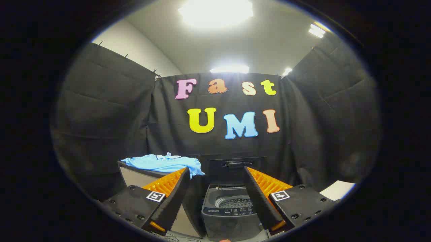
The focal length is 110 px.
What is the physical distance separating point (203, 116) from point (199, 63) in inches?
79.32

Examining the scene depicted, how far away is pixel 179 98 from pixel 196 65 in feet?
5.935

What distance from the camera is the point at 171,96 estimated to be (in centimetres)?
121.3

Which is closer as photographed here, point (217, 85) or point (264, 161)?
point (264, 161)

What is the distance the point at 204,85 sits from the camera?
51.35 inches

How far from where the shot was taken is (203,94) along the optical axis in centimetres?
127.9

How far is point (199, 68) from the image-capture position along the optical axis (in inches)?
99.21

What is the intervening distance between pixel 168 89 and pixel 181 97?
223 mm

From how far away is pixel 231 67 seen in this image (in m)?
2.471

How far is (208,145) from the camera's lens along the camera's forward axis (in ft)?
3.796

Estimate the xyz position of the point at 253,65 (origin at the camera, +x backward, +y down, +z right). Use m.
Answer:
(-2.366, -1.816, 0.936)

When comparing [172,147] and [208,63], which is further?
[208,63]

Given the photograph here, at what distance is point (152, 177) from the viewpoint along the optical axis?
33.1 centimetres

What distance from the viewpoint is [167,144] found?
107.8 centimetres

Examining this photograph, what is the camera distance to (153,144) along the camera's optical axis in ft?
3.333

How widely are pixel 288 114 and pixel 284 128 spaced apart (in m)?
0.210

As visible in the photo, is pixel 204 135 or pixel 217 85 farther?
pixel 217 85

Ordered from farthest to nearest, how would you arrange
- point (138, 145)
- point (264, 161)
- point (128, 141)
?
point (138, 145) → point (128, 141) → point (264, 161)

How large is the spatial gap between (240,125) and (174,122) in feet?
2.356

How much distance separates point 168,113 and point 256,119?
39.42 inches

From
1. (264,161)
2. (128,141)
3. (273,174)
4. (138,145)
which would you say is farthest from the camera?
(273,174)

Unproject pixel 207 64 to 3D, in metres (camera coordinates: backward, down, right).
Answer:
(-2.377, -1.785, -0.262)

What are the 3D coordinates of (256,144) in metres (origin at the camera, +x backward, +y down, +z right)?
(-1.111, 0.228, 0.410)
